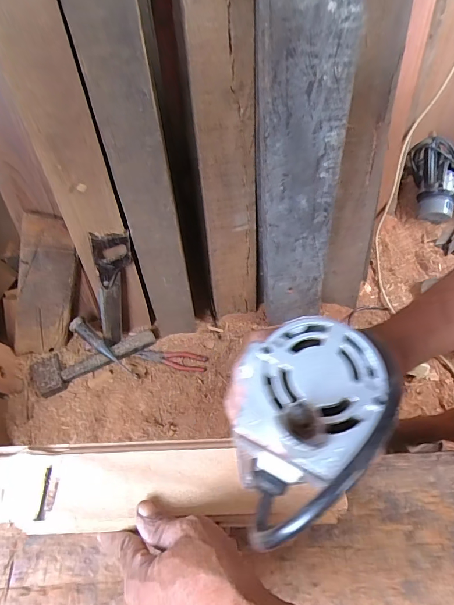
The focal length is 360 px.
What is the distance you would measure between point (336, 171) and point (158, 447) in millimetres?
602

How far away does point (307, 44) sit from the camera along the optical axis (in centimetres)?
54.1

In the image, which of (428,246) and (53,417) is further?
(428,246)

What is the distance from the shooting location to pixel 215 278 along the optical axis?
3.125ft

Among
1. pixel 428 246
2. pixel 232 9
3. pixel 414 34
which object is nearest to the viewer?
pixel 232 9

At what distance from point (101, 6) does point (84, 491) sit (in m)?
0.614

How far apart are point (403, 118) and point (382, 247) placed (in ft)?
1.245

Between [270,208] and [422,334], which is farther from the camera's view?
[270,208]

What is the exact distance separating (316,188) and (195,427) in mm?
645

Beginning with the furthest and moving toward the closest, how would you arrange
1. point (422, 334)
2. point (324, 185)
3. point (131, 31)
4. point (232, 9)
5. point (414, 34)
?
1. point (414, 34)
2. point (324, 185)
3. point (232, 9)
4. point (131, 31)
5. point (422, 334)

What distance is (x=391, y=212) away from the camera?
1.200 m

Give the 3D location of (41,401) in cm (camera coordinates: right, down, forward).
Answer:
(-47.8, 25.4, 91.6)

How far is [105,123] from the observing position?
611 mm

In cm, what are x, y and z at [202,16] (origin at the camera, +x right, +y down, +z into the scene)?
(-4.0, -45.7, 56.8)

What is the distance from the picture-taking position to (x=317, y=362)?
0.595 feet

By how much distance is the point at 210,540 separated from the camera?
0.803 feet

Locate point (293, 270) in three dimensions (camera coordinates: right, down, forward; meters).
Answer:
(0.164, -0.080, 0.884)

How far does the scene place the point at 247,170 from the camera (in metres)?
0.763

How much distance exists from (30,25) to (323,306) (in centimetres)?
88.2

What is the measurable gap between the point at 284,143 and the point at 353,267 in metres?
0.451

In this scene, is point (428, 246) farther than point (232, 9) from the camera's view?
Yes

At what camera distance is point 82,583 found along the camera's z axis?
30.6cm

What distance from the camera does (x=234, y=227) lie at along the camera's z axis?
84.9 cm
